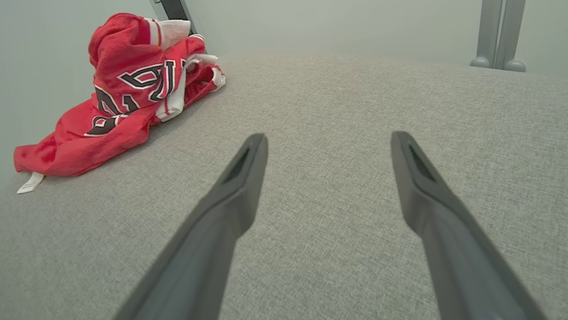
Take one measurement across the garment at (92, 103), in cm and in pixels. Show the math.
Real span ≈ 26.1 cm
Endpoints: (13, 159), (191, 34)
Span in the image = √((191 − 13)² + (159 − 34)²) = 218 px
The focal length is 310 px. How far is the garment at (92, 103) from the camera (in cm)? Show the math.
Distance = focal length × real span / span in the image = 310 × 26.1 / 218 = 37.1 cm
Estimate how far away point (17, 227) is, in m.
0.297
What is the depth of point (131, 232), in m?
0.250
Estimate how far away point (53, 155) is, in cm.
35.0
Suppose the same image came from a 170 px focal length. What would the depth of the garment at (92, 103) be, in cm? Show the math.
Distance = focal length × real span / span in the image = 170 × 26.1 / 218 = 20.4 cm
